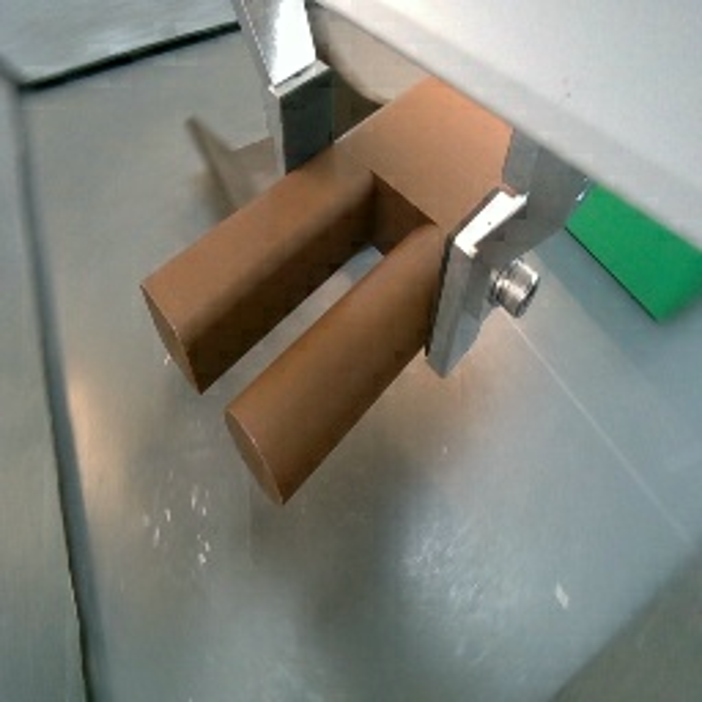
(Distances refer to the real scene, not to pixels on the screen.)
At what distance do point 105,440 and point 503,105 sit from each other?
22.6 centimetres

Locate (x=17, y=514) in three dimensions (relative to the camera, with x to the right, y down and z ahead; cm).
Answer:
(-14.0, 5.2, 18.3)

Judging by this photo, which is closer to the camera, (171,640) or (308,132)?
(308,132)

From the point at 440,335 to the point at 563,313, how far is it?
171 millimetres

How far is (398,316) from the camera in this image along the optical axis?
5.06 inches

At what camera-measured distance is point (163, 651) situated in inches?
6.99

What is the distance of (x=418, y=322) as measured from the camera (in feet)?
0.435

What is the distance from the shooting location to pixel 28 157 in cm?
34.5

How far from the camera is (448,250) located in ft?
0.376

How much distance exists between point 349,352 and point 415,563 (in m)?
0.107

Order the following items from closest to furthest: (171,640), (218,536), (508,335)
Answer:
(171,640)
(218,536)
(508,335)

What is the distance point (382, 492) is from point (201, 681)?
0.323 feet

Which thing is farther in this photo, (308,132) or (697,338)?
(697,338)

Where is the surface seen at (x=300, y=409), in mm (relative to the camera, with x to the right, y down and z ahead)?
(-11, 11, 113)

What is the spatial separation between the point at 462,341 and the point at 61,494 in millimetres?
192

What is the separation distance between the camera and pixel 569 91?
0.197ft

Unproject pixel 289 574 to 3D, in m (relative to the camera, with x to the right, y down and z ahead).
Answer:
(-0.024, 0.074, 0.192)

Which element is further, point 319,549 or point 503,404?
point 503,404

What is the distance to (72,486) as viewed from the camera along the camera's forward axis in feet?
0.697

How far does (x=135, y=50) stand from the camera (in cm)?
41.8

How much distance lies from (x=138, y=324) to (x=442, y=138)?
0.196 metres

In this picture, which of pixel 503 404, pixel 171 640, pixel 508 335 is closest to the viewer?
pixel 171 640

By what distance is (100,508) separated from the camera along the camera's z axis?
207 mm
